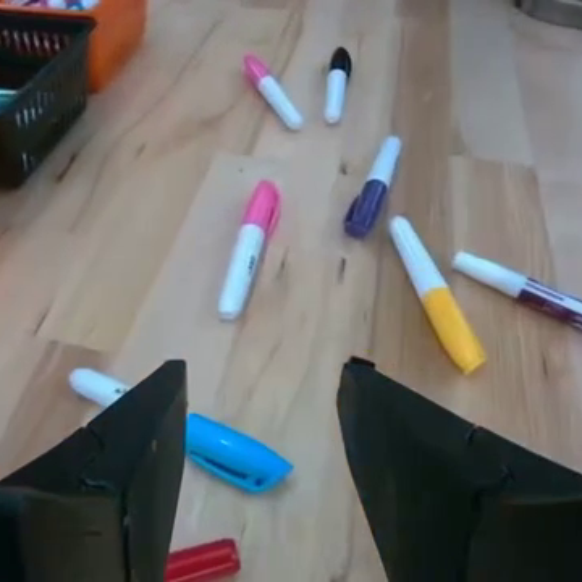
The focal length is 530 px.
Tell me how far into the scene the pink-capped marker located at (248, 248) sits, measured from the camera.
23.6 cm
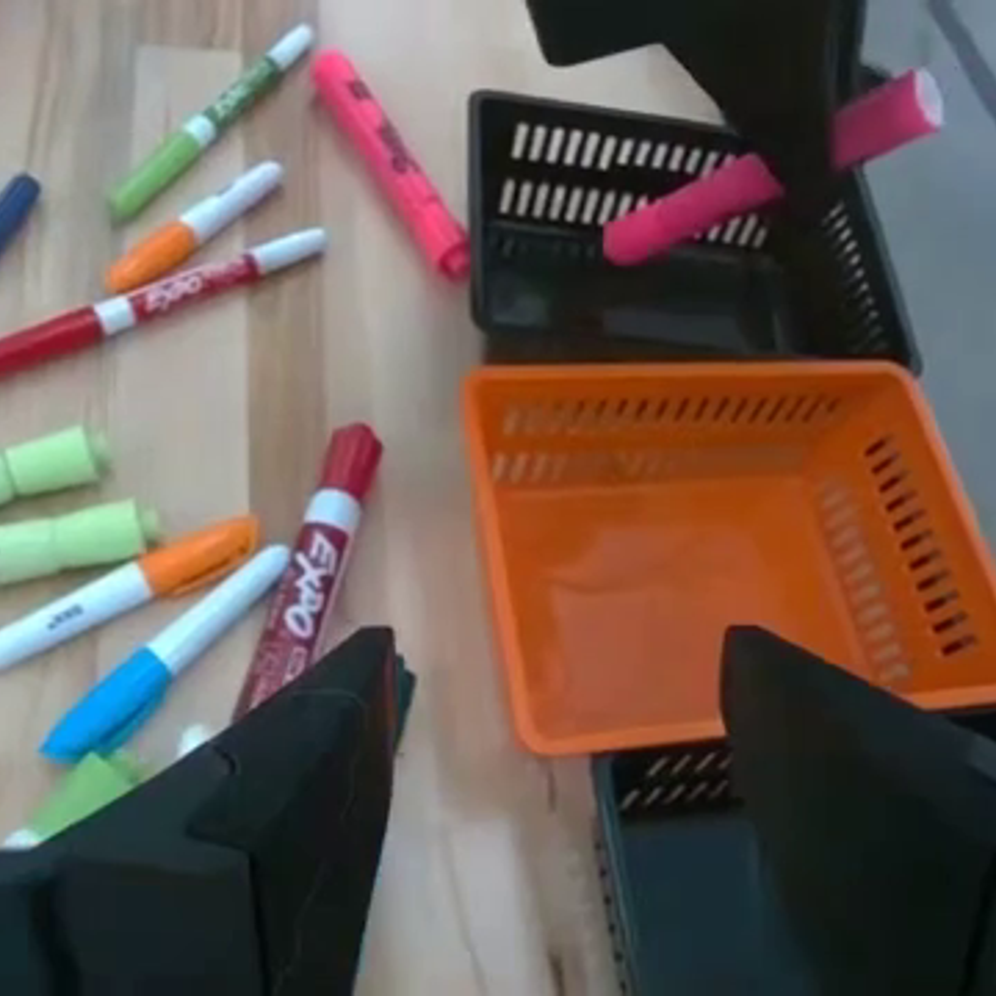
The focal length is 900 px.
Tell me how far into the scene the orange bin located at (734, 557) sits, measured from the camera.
31.2 cm
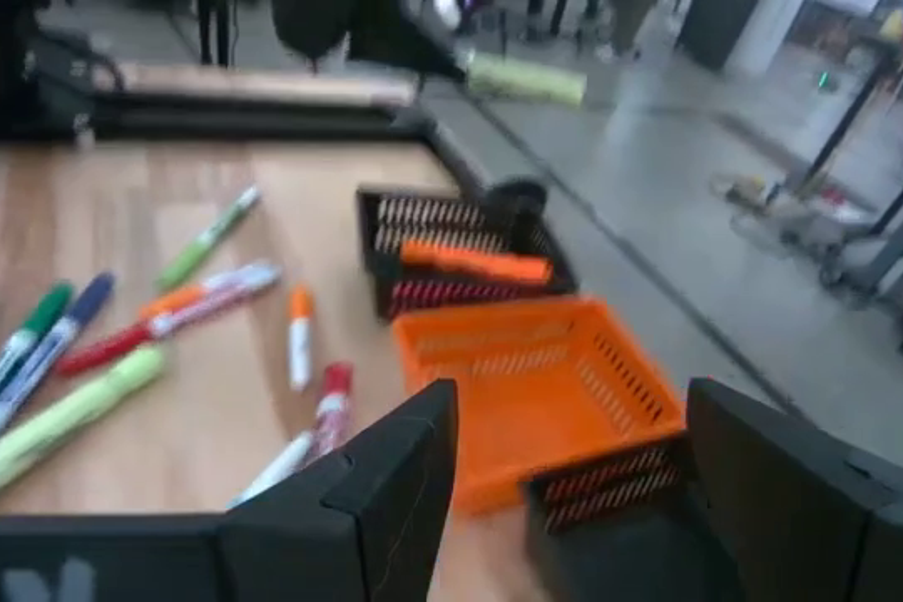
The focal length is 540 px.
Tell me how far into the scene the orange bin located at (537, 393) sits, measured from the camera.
37.4 cm
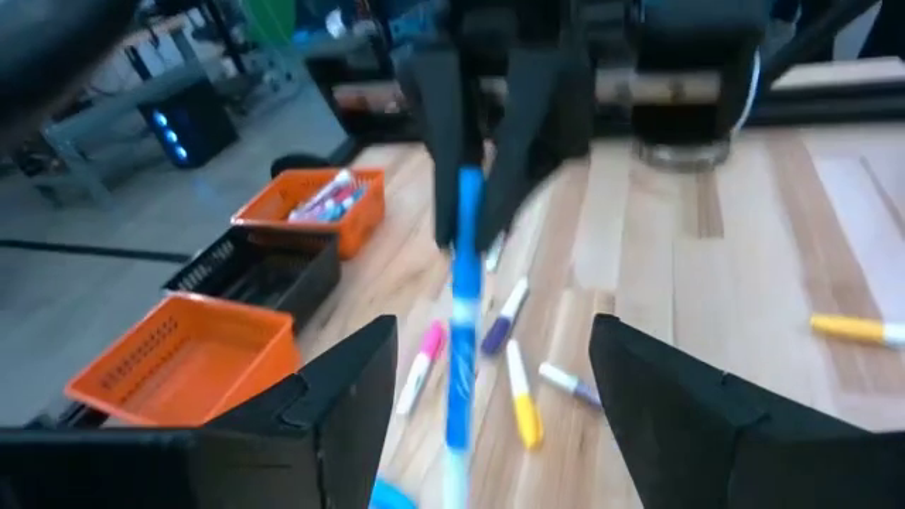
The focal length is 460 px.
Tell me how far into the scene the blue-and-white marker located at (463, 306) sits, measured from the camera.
16.0 cm
